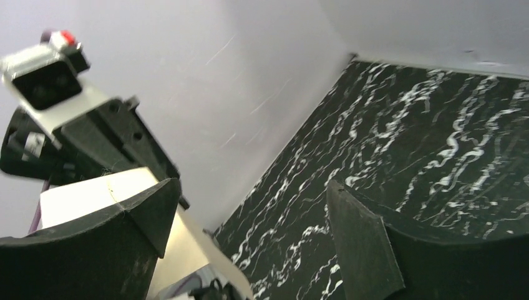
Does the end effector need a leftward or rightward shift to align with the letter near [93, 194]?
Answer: Left
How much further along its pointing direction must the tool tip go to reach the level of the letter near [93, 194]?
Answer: 13 millimeters
